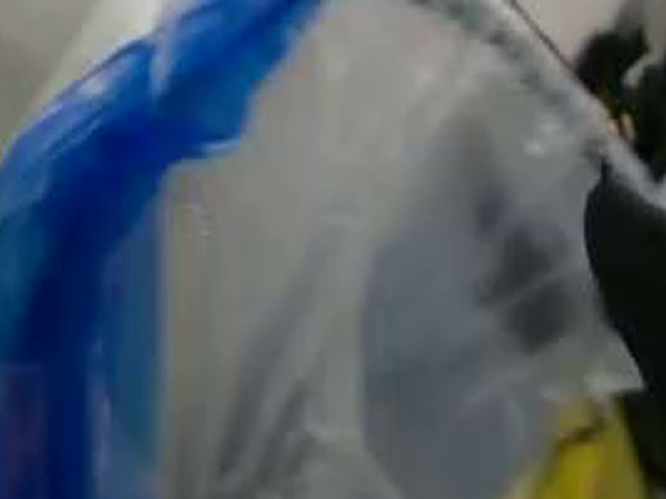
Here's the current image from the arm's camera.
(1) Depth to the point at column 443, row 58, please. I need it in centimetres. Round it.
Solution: ~21 centimetres
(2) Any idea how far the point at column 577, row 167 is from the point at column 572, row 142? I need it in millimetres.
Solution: ~5 millimetres
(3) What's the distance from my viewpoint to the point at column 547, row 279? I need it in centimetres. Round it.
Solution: ~23 centimetres
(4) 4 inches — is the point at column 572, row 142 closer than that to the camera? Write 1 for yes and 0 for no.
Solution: 0
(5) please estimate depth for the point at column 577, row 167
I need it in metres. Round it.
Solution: ~0.23 metres
